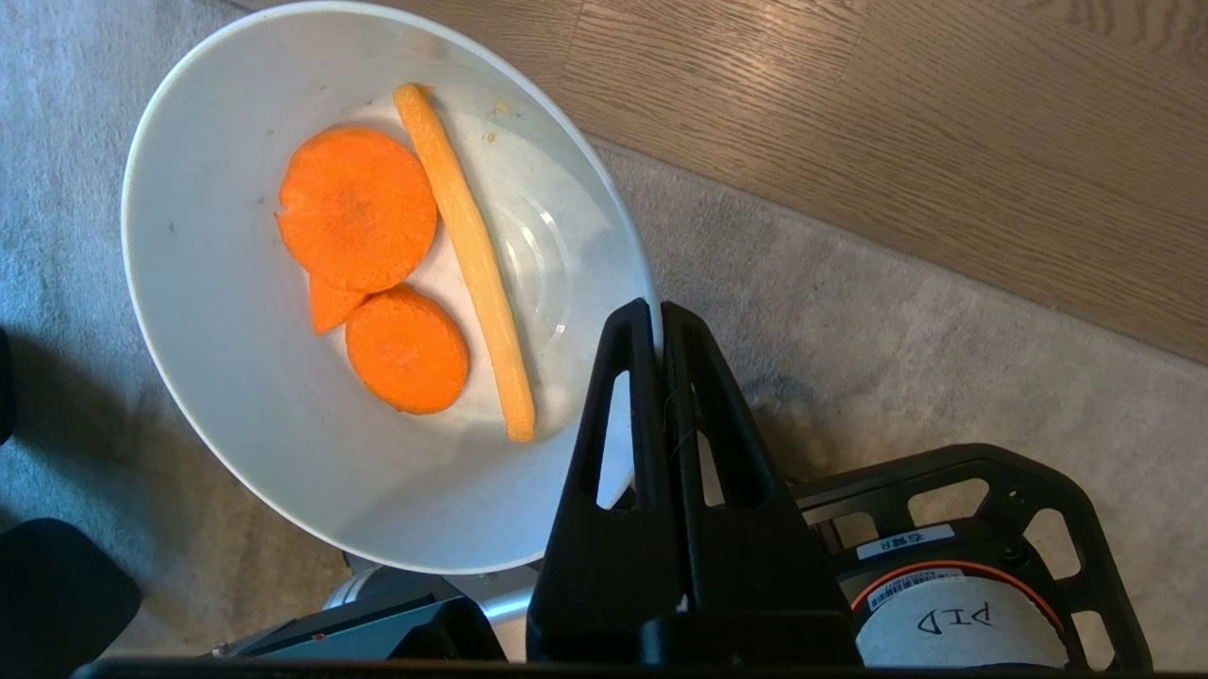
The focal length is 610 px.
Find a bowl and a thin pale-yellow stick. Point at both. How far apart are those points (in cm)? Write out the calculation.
Bowl: at (412, 488), depth ≈ 16.0 cm
Thin pale-yellow stick: at (434, 149), depth ≈ 14.0 cm
Offset in the image plane ≈ 8.4 cm
Depth offset = 16.0 − 14.0 = 2.0 cm
Straight-line distance = √(offset in the image plane² + depth offset²) = √(8.4² + 2.0²) = 8.6 cm
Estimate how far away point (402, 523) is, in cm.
15.1
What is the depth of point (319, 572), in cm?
102.1
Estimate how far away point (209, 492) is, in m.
1.007
